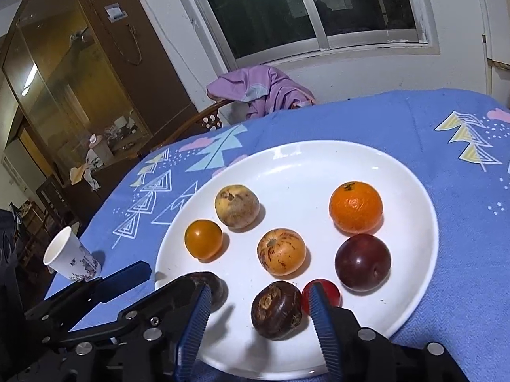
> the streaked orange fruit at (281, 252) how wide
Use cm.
About 3.7 centimeters.
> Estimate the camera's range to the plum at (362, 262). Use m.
About 0.148 meters.
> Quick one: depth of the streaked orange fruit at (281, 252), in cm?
About 18.0 centimeters.
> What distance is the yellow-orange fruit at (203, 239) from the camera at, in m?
About 0.227 meters.
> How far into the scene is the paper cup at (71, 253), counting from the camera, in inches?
About 10.7 inches.
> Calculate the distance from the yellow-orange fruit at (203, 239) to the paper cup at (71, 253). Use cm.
About 22.6 centimeters.
